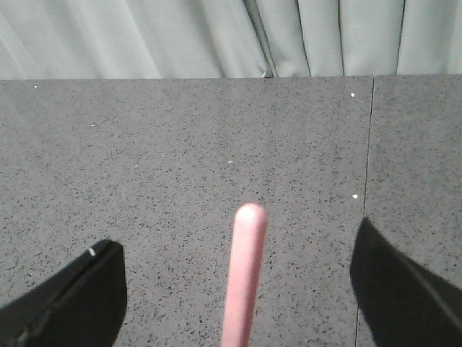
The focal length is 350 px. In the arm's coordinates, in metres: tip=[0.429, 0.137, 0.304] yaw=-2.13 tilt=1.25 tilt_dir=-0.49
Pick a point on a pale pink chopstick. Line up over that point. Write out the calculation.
Pale pink chopstick: pixel (250, 220)
Going straight down, the gripper lands at: (237, 262)
Error right in the picture ≈ 0.008 m
Error up in the picture ≈ -0.003 m
Picture right, in the arm's axes = (cos(yaw), sin(yaw)) = (cos(-2.13), sin(-2.13)) = (-0.531, -0.848)
Picture up, in the arm's axes = (-sin(yaw), cos(yaw)) = (0.848, -0.531)
Move = error right * picture right + error up * picture up = 0.008 * (-0.531, -0.848) + (-0.003) * (0.848, -0.531) = (-0.007, -0.005) m
New position = tip + move = (0.429, 0.137) + (-0.007, -0.005) = (0.422, 0.132) m
Length of the move = sqrt((-0.007)^2 + (-0.005)^2) = 0.009 m
Lined up already (within 0.02 m)? 0.009 < 0.02, so yes
